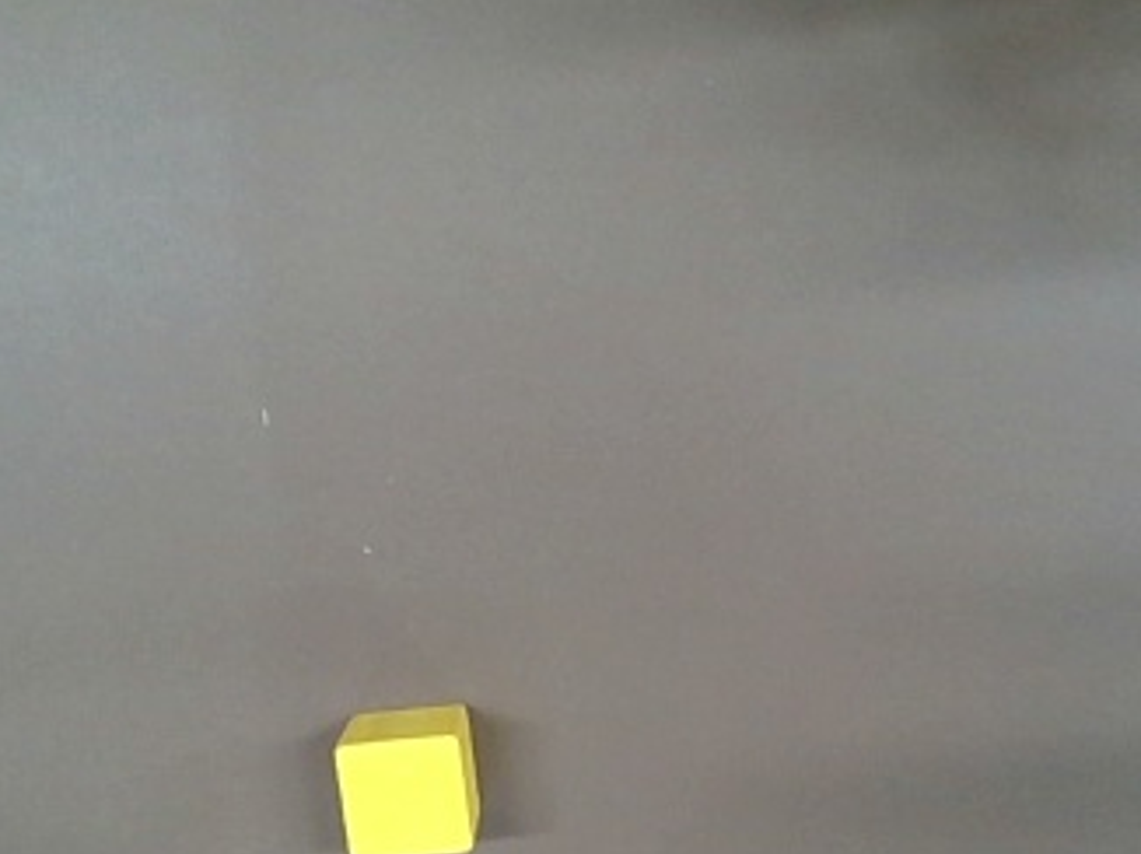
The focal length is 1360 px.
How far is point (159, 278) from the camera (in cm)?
54.3
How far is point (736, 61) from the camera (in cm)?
52.1
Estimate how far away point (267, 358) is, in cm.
54.9
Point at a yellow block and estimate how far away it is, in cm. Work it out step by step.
Pixel: (404, 757)
Opposite edges: (342, 791), (474, 777)
Span in the image = √((474 - 342)² + (791 - 777)²) = 133 px
True span ≈ 5.2 cm
Distance = focal length · true span / span in the image = 1360 · 5.2 / 133 = 53.2 cm
